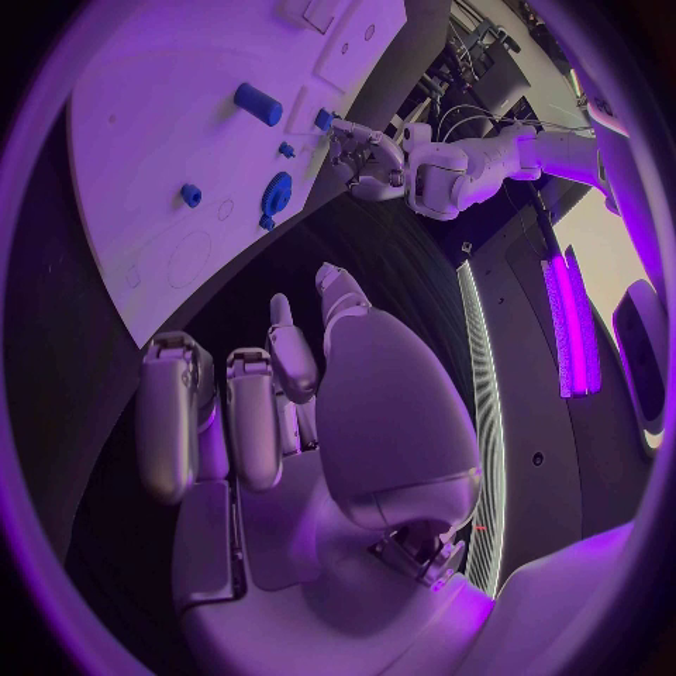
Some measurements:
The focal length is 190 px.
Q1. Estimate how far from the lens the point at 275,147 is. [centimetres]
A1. Roughly 18.4 cm.

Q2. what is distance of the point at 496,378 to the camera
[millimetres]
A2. Roughly 1205 mm.

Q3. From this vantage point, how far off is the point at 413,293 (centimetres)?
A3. Roughly 133.7 cm.

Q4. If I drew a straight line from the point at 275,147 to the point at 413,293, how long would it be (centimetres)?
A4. Roughly 133.9 cm.

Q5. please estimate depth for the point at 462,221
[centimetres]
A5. Roughly 224.5 cm.

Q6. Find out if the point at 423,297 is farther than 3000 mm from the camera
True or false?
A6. False.

